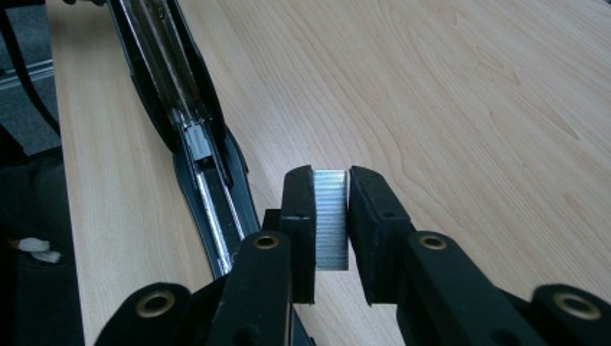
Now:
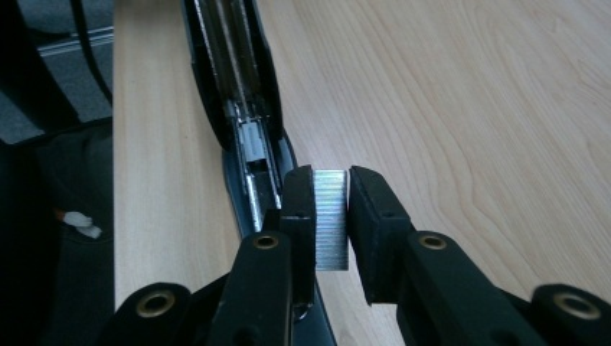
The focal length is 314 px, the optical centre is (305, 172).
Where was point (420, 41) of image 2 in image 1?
[345, 41]
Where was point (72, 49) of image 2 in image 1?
[8, 87]
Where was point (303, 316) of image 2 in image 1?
hidden
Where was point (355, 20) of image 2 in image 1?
[286, 29]
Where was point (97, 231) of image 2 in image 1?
[55, 255]
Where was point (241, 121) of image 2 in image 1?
[186, 126]
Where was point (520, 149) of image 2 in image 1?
[438, 123]
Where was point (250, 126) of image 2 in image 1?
[194, 128]
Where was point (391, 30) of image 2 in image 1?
[319, 35]
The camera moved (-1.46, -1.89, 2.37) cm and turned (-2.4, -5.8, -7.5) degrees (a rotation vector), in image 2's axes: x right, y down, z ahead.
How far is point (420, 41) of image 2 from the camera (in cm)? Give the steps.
Match in image 1: (345, 41)
Lens distortion: small
With the camera's turn undone = (345, 41) rotated by (2.4, 5.8, 7.5) degrees = (397, 31)
Parallax in x = 397 - 420 = -23 px
Pixels from centre = 397 - 305 = 92 px
Depth = (focal length × move right - pixels from centre × move ahead) / parallax = (314 × (-1.46) - 92 × 2.37) / (-23) = (-458.44 - 218.04) / (-23) = -676.48 / (-23) = 29.4 cm
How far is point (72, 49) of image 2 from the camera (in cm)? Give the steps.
Match in image 1: (8, 87)
Lens distortion: small
With the camera's turn undone = (8, 87) rotated by (2.4, 5.8, 7.5) degrees = (73, 47)
Parallax in y = 47 - 49 = -2 px, too small to triangulate
Depth by eye ≈ 116.2 cm
